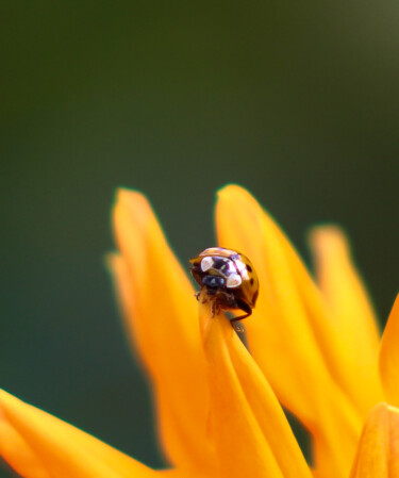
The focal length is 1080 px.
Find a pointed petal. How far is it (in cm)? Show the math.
Position in the image: (164, 330)
Opposite edges: (128, 192), (198, 468)
Size in the image = sqrt((198 - 128)^2 + (468 - 192)^2) = 285 px
True size ≈ 2.6 cm
Distance = focal length * true size / size in the image = 1080 * 2.6 / 285 = 9.9 cm
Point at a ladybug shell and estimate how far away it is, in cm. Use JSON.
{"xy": [229, 269], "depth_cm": 8.2}
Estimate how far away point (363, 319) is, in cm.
11.2
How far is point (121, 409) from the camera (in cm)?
11.9
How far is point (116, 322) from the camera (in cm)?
12.5
